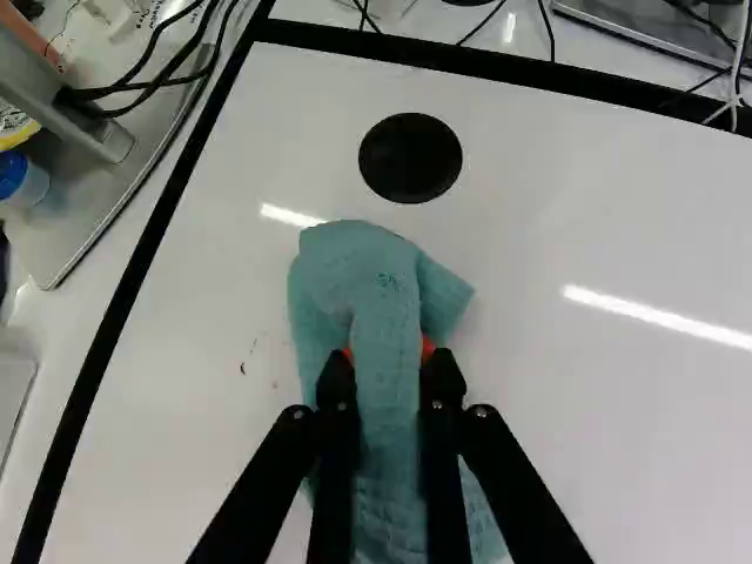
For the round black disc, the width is 3.5 inches.
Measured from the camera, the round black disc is 9.5 inches away.
